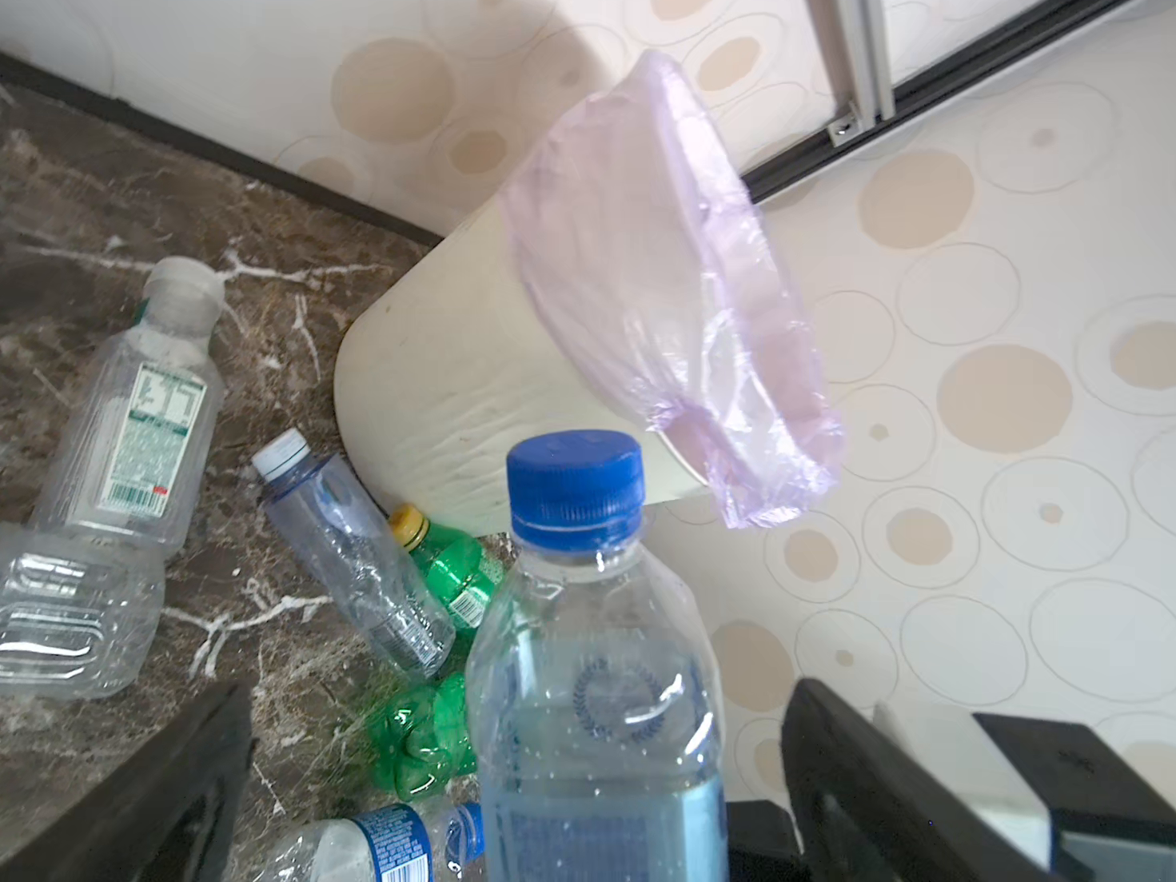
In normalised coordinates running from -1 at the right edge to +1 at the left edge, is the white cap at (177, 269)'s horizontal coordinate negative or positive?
positive
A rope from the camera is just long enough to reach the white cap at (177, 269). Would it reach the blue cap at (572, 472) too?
yes
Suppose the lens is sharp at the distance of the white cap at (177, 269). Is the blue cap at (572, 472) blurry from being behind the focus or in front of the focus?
in front of the focus
